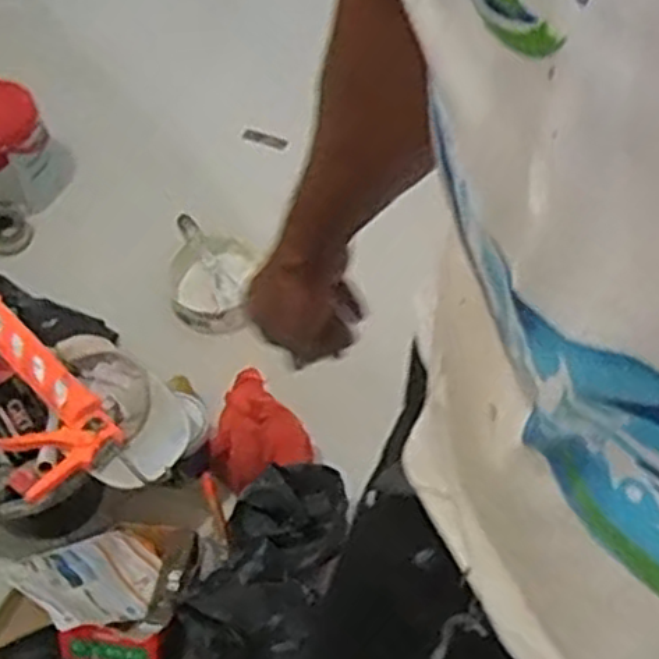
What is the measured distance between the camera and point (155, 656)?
1.11 m

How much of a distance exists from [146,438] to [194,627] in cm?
28.8

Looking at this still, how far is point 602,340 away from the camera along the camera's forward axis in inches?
9.11

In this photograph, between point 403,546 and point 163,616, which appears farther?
point 163,616

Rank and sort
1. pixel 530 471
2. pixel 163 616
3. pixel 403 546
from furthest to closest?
pixel 163 616, pixel 403 546, pixel 530 471

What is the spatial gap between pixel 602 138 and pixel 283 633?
111.6 cm

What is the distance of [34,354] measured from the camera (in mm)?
1303

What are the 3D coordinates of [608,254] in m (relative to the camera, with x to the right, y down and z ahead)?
(0.065, -0.016, 0.216)

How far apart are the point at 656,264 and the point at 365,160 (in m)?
0.41

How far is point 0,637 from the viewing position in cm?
117.2

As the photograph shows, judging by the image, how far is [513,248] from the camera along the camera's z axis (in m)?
0.25

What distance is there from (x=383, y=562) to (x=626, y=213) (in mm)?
457

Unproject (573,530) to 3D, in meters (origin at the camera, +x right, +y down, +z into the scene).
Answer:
(0.081, 0.067, 0.295)

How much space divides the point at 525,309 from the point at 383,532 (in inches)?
14.83

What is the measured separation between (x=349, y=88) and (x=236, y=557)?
2.713 ft

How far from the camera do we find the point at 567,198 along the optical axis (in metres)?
0.22

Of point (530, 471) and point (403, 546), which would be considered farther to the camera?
point (403, 546)

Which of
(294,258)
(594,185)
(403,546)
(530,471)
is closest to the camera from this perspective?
(594,185)

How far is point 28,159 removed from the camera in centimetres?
176.5

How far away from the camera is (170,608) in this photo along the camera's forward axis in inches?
46.76

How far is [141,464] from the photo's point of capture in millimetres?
1266

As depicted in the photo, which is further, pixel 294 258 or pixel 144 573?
pixel 144 573

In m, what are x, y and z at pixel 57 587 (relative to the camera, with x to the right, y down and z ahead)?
(-0.369, 0.350, 1.169)
